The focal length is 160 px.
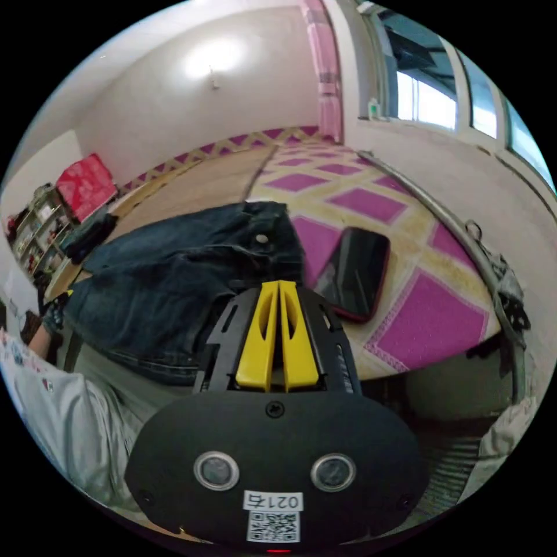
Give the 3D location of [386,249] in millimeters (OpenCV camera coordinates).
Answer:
(164, -54, 216)

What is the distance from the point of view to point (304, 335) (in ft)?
0.255

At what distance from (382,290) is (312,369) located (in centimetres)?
17.6

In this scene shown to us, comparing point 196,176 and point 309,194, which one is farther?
point 196,176

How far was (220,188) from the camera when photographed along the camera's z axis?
0.533m

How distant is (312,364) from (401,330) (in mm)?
156

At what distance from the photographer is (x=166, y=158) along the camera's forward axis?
4.258 feet

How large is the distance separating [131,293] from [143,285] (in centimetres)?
3.2

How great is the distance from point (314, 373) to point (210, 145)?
2049mm

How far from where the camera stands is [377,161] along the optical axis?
1.691ft

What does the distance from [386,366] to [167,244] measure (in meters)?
0.451

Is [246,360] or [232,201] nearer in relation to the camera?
[246,360]

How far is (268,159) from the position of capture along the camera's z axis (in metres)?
0.765

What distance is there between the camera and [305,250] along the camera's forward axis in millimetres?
257

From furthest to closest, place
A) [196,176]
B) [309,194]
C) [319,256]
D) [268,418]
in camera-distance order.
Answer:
[196,176] → [309,194] → [319,256] → [268,418]

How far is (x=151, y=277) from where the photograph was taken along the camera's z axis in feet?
0.793

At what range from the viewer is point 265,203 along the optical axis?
0.335 m

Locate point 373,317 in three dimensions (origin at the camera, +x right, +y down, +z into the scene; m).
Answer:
(0.111, 0.039, 0.170)

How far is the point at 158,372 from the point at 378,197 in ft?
1.871

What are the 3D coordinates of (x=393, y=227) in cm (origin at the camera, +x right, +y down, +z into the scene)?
(22.6, -11.2, 26.8)

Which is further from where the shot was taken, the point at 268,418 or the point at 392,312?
the point at 392,312

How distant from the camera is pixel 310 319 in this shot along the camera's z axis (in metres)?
0.085

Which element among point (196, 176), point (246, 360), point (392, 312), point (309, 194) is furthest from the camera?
point (196, 176)
